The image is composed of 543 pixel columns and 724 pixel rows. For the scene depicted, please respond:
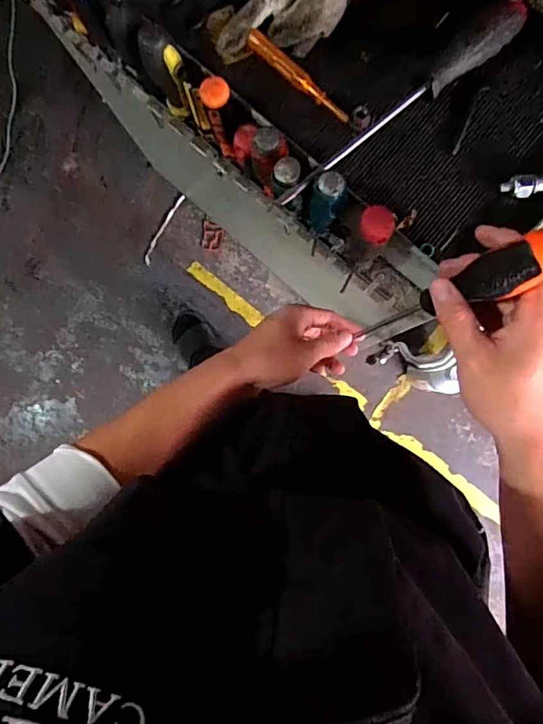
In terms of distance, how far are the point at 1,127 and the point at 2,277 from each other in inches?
17.63

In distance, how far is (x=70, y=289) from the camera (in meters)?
1.449

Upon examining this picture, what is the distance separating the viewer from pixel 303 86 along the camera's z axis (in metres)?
0.414

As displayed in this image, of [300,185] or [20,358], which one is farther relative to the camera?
[20,358]

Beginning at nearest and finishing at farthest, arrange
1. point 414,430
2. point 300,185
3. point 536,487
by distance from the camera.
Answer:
point 536,487 < point 300,185 < point 414,430

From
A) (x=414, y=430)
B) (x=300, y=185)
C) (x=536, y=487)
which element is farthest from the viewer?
(x=414, y=430)

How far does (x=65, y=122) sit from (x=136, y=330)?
0.652m

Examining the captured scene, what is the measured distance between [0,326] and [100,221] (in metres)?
0.459

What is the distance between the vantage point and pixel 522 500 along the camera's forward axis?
32.6 cm

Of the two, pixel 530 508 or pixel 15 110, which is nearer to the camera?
pixel 530 508

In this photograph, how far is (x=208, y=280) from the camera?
1.422 meters

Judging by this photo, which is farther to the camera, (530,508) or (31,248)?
(31,248)

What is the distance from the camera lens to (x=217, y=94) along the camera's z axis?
393 mm

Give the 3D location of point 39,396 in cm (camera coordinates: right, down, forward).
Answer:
(-69.1, 10.4, 143.8)

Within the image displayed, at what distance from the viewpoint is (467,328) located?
1.059ft

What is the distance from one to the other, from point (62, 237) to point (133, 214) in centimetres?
23.2

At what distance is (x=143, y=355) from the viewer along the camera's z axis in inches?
56.30

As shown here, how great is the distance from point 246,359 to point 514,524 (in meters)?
0.236

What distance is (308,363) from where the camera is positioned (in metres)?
0.437

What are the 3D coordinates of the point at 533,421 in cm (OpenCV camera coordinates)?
(17.1, 3.9, 31.6)

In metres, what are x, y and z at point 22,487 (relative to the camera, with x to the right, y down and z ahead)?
(-0.180, 0.091, 0.349)

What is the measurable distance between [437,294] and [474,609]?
197mm

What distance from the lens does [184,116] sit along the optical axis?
1.565 ft
